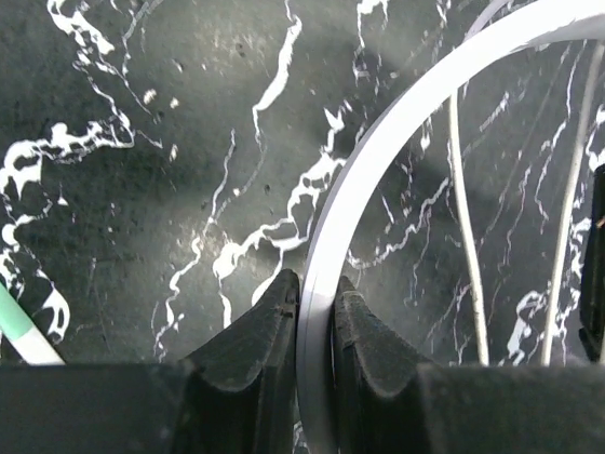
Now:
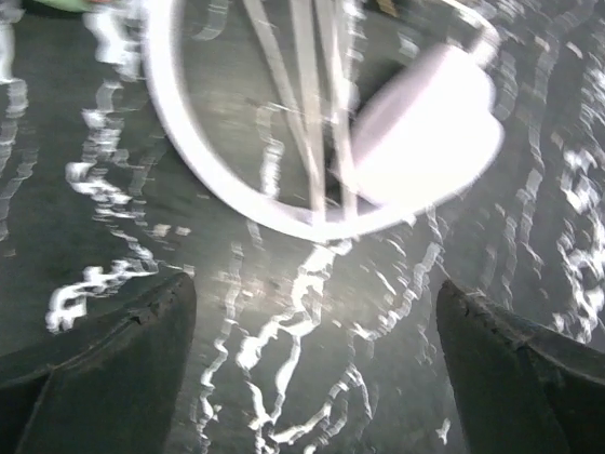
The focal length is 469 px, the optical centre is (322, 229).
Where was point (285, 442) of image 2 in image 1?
hidden
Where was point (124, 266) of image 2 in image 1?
[95, 130]
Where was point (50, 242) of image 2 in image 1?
[7, 82]
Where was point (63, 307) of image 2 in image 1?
[13, 165]
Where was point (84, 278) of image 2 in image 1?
[45, 135]
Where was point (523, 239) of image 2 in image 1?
[534, 189]
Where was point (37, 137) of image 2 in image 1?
out of view
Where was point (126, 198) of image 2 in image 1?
[108, 47]
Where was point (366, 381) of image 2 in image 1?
hidden
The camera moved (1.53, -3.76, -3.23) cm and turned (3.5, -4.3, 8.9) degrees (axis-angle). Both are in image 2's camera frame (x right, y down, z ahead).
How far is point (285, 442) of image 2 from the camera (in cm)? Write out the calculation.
In image 1: hidden, so can't triangulate
Depth ≈ 30.6 cm
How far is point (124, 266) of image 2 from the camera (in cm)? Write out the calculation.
In image 1: (95, 130)
Lens distortion: small
With the camera's turn undone = (95, 130) rotated by (-3.5, 4.3, -8.9) degrees = (129, 194)
Parallax in y = 194 - 266 = -72 px
Pixels from centre = 194 - 229 = -35 px
Depth = (focal length · move down - pixels from centre · move ahead) / parallax = (469 · (-3.76) - (-35) · (-3.23)) / (-72) = (-1763.44 - 113.05) / (-72) = -1876.49 / (-72) = 26.1 cm
